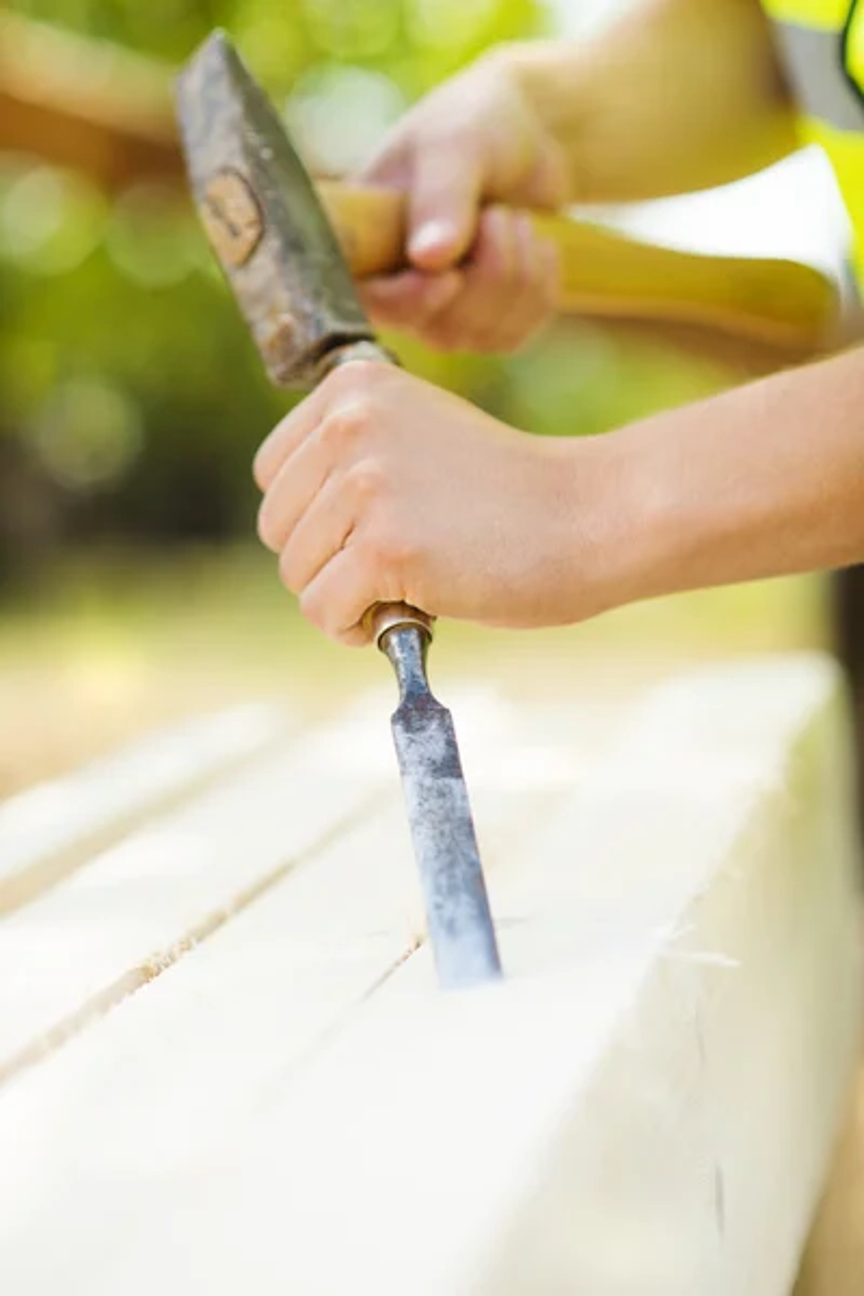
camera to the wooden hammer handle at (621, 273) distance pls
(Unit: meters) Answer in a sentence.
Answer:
The estimated depth of the wooden hammer handle at (621, 273) from the camera is 0.934m.
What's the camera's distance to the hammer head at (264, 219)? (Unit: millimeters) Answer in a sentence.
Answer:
The camera is separated from the hammer head at (264, 219) by 754mm.
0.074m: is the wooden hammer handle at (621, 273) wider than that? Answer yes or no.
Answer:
no
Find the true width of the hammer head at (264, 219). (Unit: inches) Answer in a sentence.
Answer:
The breadth of the hammer head at (264, 219) is about 1.5in.
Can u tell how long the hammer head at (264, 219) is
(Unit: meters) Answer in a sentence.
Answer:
The length of the hammer head at (264, 219) is about 0.113m.
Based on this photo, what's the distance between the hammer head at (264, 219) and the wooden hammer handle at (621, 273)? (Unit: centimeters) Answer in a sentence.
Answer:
The hammer head at (264, 219) and the wooden hammer handle at (621, 273) are 22.1cm apart.
